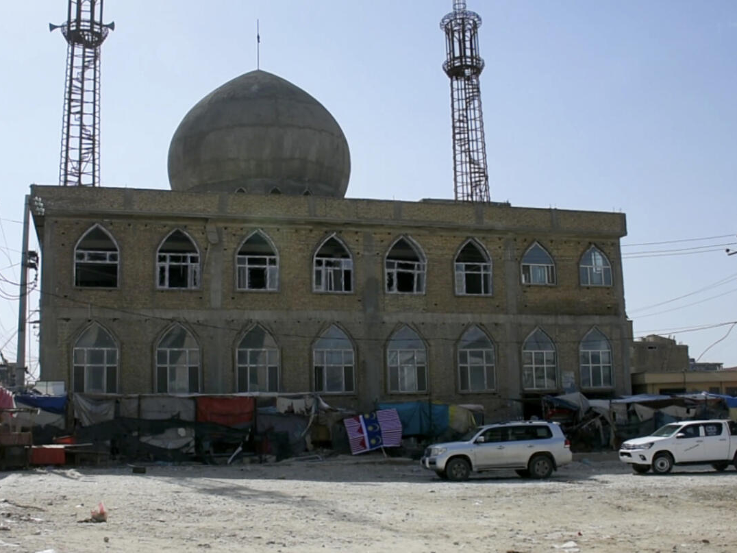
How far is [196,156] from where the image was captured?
115ft

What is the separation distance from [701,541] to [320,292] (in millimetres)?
20898

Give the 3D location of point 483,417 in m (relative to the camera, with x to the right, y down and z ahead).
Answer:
(3.84, 4.70, 31.46)

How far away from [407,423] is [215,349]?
665cm

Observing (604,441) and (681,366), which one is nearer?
(604,441)

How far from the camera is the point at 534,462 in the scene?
21.5 m

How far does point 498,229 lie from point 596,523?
2100cm

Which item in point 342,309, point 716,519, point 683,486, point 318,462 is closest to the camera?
point 716,519

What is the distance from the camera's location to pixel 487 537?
12.0 m

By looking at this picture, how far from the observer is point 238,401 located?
27149 millimetres

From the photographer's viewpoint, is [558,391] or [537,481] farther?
[558,391]

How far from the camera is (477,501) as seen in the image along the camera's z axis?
53.9 feet

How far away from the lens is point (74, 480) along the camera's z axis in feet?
66.9

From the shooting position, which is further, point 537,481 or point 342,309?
point 342,309

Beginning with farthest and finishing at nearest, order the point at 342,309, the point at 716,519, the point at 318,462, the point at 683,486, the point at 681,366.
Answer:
the point at 681,366 > the point at 342,309 > the point at 318,462 > the point at 683,486 > the point at 716,519

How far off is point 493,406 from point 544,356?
271 centimetres

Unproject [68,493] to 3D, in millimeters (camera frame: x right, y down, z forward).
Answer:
(-5337, 3868, 16914)

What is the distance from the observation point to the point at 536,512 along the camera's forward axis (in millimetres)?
14771

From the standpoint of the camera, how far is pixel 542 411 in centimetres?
3238

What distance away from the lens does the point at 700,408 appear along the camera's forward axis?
31.0m

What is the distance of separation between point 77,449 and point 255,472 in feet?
15.9

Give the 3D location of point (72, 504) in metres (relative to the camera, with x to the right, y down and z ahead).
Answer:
(-4.72, 3.64, 15.15)

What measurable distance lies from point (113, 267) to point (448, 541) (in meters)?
20.8
